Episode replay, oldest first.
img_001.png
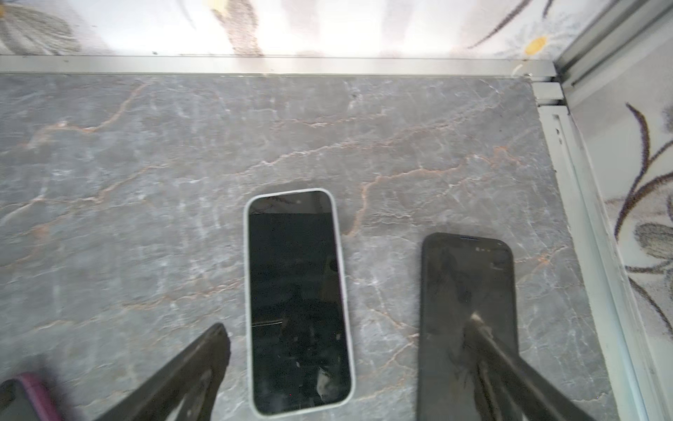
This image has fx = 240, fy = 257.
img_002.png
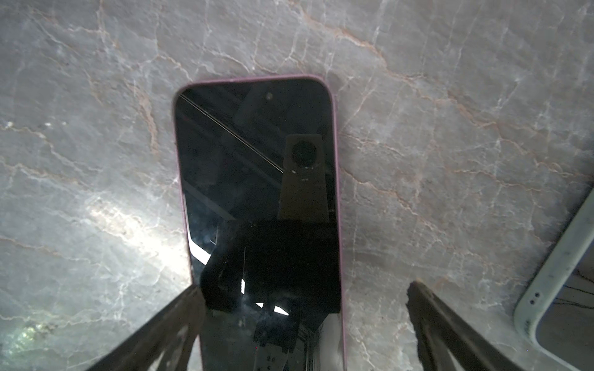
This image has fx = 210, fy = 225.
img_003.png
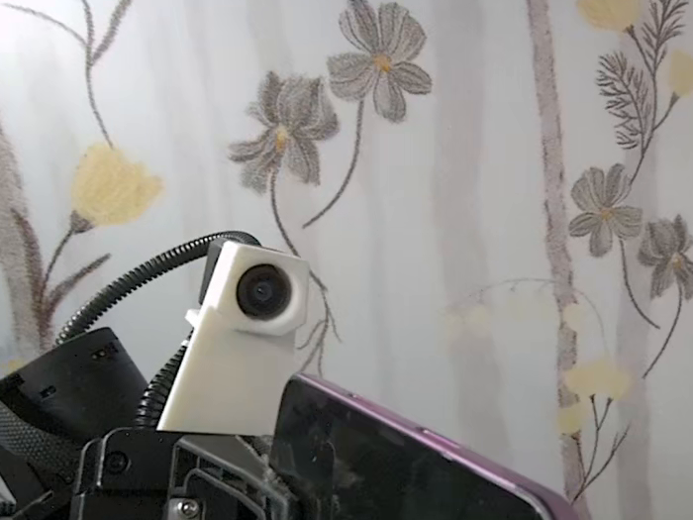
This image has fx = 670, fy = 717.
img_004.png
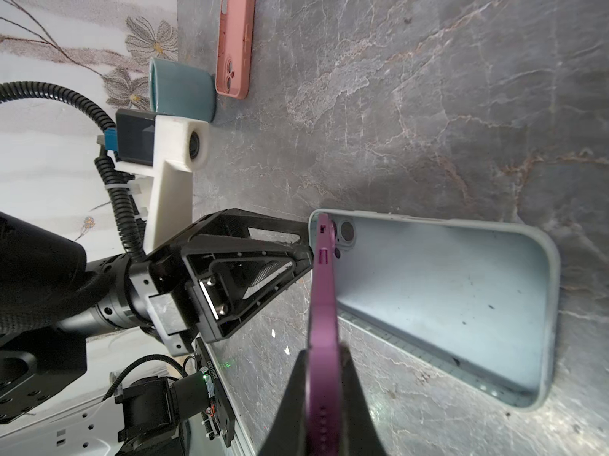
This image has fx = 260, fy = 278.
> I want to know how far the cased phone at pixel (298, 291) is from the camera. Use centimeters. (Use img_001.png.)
18.2
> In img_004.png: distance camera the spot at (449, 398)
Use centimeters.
13.8
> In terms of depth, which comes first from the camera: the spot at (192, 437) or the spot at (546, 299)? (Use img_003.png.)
spot at (192, 437)
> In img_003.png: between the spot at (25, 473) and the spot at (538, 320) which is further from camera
spot at (538, 320)
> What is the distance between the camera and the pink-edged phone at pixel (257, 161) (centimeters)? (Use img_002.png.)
9.5
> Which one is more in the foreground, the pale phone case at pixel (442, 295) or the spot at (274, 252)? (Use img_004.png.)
pale phone case at pixel (442, 295)
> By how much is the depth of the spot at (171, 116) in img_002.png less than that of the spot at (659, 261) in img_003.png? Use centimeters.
66.1
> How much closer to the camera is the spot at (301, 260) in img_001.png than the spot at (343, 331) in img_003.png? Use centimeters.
56.7
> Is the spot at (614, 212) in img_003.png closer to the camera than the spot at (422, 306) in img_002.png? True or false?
False.
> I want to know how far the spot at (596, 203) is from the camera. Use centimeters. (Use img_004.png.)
8.4
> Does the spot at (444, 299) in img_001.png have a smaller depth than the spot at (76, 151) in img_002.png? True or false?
False.
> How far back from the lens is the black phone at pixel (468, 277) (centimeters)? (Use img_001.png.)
19.1
